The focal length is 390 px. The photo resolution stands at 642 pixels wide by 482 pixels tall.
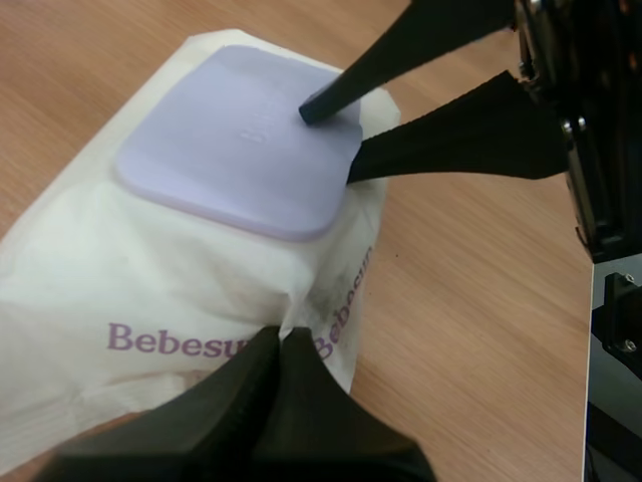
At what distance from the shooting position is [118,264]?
110mm

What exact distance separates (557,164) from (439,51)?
4.7 centimetres

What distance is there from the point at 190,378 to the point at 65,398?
0.039 meters

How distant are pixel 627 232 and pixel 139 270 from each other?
5.75 inches

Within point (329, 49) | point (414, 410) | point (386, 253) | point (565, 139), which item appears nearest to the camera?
point (565, 139)

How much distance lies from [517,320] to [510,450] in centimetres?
8.1

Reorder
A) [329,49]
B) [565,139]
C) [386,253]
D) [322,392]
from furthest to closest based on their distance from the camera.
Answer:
[329,49] → [386,253] → [565,139] → [322,392]

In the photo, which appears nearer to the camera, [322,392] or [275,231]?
[322,392]

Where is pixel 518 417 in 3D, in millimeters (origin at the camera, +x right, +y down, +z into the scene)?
(102, 95, 207)

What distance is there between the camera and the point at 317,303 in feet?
0.426

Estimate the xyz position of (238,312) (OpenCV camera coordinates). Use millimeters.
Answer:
(-27, 21, 115)

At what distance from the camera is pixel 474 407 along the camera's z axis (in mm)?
201

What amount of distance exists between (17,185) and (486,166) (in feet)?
0.659

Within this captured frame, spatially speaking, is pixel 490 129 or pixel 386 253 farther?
pixel 386 253

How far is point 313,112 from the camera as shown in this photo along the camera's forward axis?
0.136m

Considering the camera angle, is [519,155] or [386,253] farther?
[386,253]

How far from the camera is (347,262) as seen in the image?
0.471 feet

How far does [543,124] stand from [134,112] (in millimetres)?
132

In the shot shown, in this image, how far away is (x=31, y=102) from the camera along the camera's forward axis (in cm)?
20.6

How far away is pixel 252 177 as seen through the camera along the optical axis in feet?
0.396

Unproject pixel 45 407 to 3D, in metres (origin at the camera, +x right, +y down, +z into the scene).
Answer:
(-0.088, 0.052, 0.120)

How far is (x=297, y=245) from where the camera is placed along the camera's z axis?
0.116 meters

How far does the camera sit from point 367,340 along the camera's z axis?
0.201 meters
